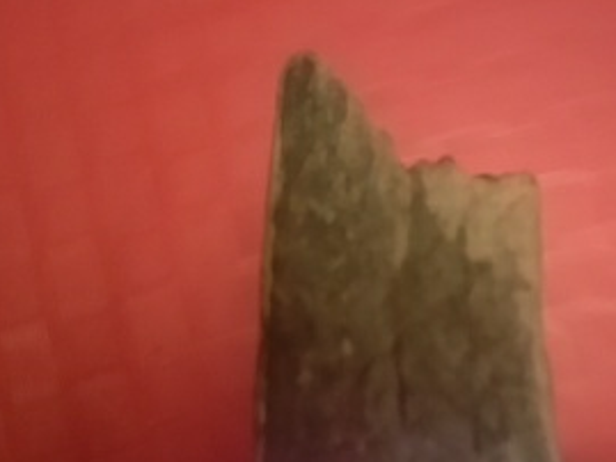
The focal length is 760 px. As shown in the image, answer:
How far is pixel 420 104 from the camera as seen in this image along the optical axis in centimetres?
11.5

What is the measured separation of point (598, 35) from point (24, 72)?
0.089 metres

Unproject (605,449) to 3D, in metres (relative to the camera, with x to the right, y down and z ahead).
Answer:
(0.042, 0.031, 0.103)

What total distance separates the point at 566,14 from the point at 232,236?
0.062 m

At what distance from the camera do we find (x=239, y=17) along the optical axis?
0.120m

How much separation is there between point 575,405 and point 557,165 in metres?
0.036

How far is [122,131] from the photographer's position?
118mm

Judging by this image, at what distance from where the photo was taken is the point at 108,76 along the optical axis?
0.394ft

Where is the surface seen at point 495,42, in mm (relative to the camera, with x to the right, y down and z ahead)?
(29, -29, 115)

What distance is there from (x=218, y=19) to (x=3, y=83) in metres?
0.035

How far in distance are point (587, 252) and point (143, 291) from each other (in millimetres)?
66

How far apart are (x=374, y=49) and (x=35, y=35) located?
5.3 centimetres

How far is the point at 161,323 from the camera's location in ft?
0.369

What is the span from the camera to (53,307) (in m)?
0.115

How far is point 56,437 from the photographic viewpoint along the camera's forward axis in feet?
0.365

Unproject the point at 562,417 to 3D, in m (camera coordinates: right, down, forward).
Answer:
(0.036, 0.027, 0.104)

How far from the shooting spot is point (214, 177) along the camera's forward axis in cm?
11.6

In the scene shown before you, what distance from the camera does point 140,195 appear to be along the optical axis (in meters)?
0.116
